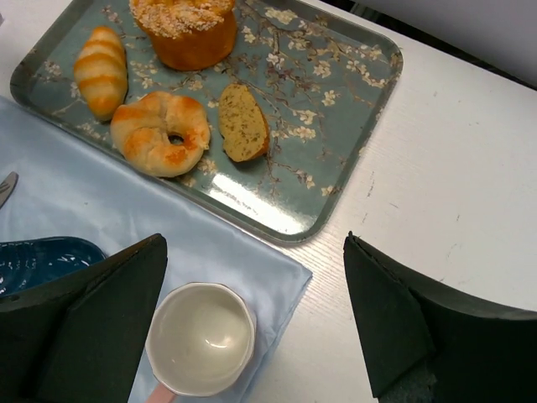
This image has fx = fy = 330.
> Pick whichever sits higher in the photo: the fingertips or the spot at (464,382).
the fingertips
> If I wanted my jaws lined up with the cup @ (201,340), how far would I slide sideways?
left: 63 millimetres
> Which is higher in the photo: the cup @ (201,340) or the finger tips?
the finger tips
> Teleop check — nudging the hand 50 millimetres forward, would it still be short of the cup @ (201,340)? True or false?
false
